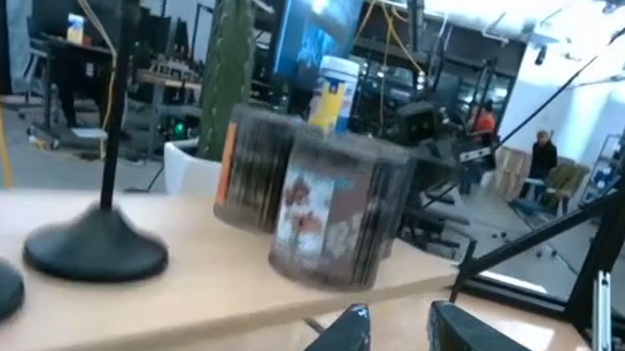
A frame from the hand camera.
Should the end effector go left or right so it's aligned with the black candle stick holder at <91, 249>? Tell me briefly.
Should be left.

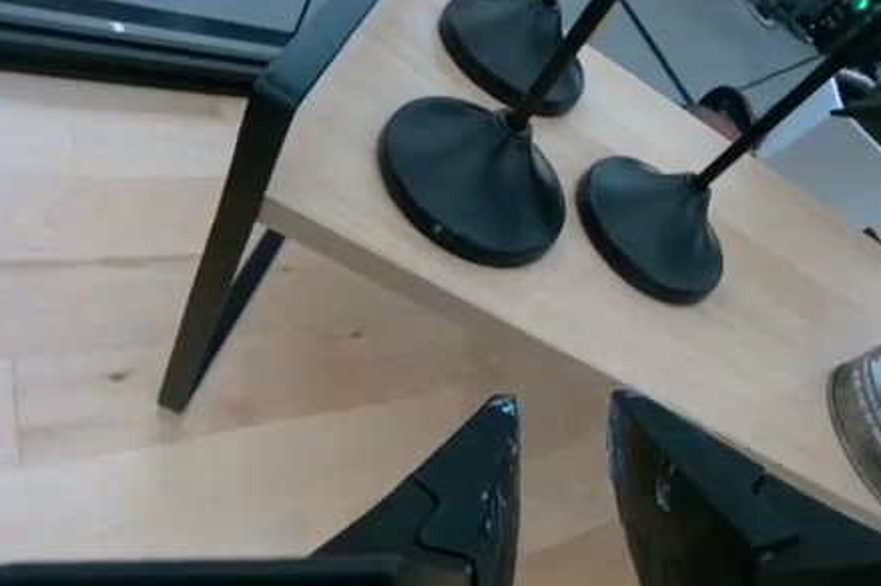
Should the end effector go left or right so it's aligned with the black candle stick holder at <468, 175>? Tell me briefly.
Should be left.

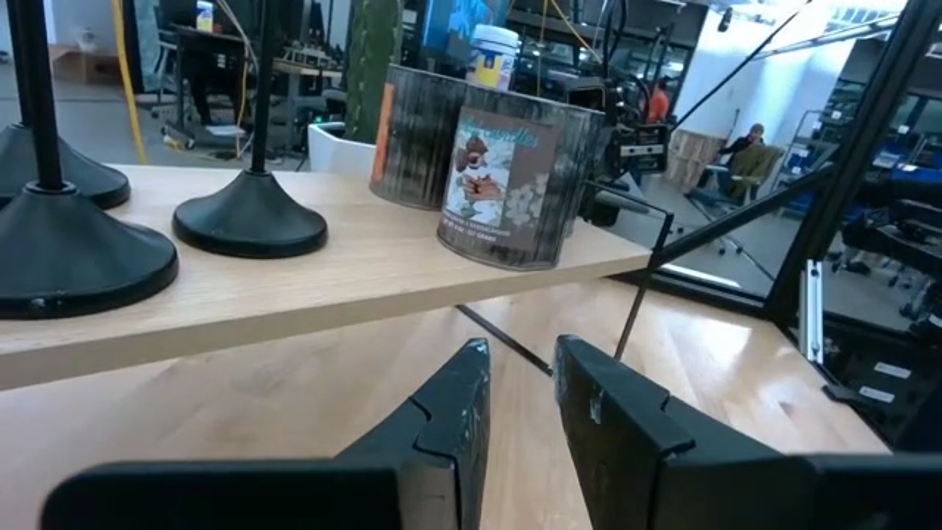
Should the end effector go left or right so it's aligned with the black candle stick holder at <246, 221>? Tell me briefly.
Should be left.

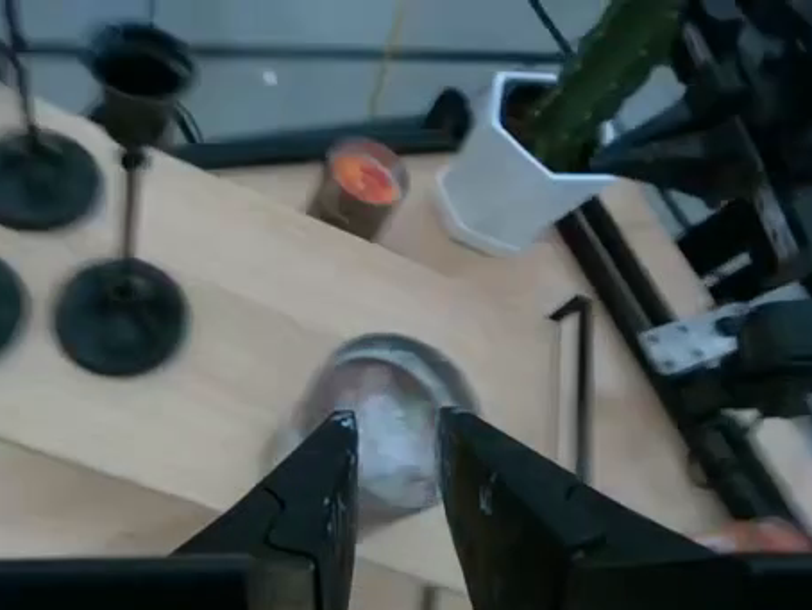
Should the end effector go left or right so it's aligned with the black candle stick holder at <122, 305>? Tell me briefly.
Should be left.

